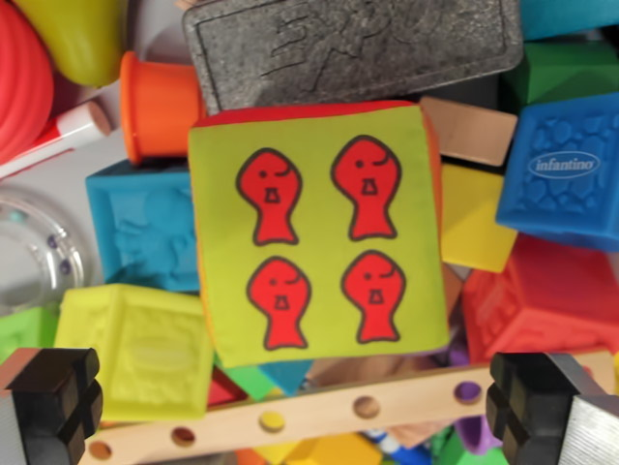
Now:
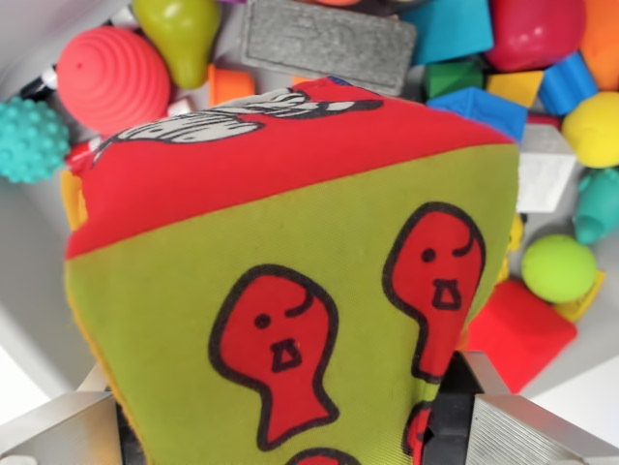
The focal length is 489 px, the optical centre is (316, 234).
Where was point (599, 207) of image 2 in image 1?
out of view
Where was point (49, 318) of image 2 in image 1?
out of view
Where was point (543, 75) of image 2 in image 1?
out of view
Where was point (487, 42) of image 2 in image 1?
out of view
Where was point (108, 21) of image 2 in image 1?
out of view
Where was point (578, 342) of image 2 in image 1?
out of view
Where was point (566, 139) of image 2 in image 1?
out of view
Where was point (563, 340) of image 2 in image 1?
out of view
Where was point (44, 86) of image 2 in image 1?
out of view
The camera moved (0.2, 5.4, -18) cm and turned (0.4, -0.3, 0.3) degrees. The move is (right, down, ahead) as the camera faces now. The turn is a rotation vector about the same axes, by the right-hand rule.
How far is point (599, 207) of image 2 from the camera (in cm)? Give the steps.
In image 1: out of view, so can't triangulate
Estimated depth ≈ 42.3 cm
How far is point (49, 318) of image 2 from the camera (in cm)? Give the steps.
In image 1: out of view, so can't triangulate
Estimated depth ≈ 40.6 cm
